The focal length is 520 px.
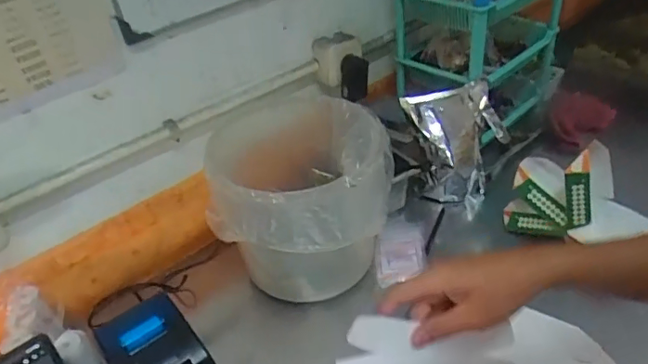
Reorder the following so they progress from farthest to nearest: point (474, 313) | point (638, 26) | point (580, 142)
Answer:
point (638, 26) → point (580, 142) → point (474, 313)

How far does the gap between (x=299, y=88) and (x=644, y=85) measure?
805mm

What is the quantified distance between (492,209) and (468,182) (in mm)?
94

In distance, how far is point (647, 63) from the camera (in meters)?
1.18

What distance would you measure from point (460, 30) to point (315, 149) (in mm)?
380

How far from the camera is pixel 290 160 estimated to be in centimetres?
91.8

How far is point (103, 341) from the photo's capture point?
26.80 inches

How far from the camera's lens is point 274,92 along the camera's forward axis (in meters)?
0.90

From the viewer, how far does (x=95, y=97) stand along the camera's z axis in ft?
2.35

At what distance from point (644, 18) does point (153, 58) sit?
1.15 meters

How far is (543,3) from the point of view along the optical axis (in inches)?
40.23

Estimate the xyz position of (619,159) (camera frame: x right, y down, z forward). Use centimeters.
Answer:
(63.6, -4.9, 112.1)

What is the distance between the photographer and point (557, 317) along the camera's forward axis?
0.71 m

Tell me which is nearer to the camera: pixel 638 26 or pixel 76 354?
pixel 76 354

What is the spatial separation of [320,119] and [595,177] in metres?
0.42

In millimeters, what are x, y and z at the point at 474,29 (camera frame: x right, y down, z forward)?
(260, -264, 900)

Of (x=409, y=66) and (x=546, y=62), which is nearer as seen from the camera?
(x=409, y=66)

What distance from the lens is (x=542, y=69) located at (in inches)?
44.37

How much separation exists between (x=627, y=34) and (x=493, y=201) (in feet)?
1.89

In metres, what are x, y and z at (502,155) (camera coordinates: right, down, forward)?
(0.357, -0.053, 1.040)

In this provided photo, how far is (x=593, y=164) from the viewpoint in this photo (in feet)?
2.56

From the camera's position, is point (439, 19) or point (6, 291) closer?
point (6, 291)

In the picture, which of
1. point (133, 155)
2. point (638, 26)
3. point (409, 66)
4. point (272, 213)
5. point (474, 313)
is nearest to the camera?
point (474, 313)
